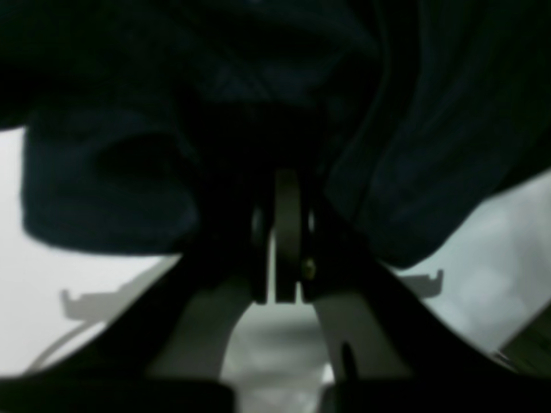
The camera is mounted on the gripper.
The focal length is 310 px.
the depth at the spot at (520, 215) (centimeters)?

Along the camera's viewing axis, the spot at (520, 215) is 17.2 cm out.

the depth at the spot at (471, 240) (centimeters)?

Along the camera's viewing axis, the spot at (471, 240) is 17.0 cm out.

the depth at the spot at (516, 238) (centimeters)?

Along the camera's viewing axis, the spot at (516, 238) is 17.6 cm out.

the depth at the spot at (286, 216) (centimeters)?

Along the camera's viewing axis, the spot at (286, 216) is 9.2 cm out.

